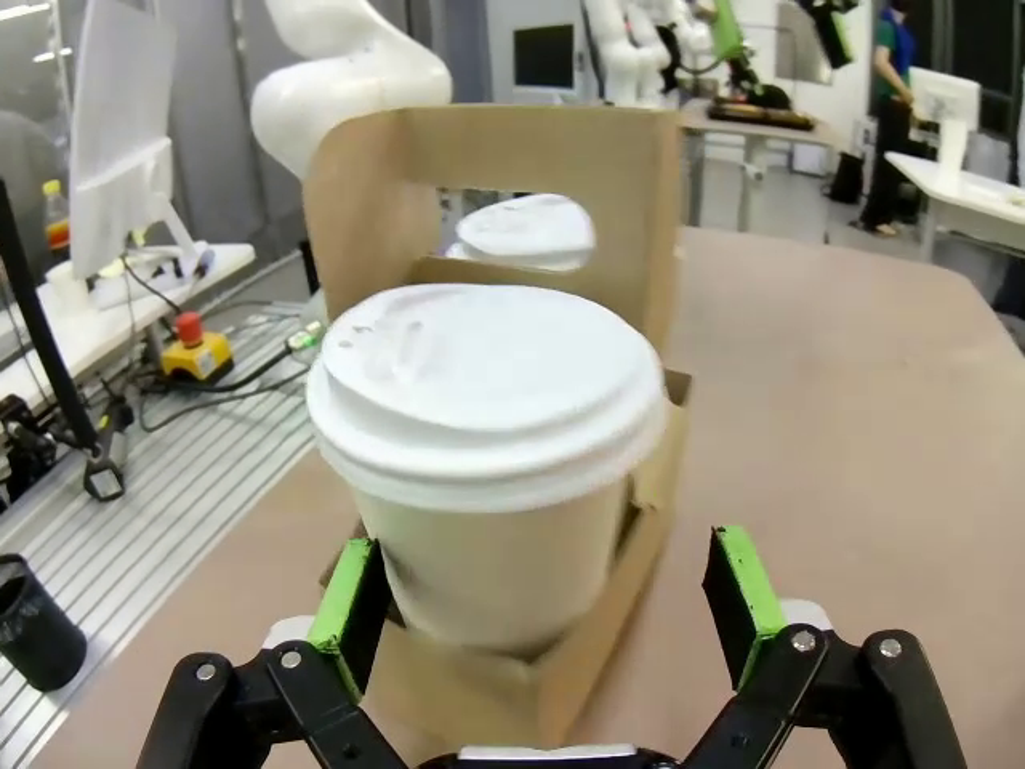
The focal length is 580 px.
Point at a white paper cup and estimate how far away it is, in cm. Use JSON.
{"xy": [486, 415], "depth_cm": 11.1}
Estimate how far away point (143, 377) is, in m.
0.780
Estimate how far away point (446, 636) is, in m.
0.159
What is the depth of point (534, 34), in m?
2.645
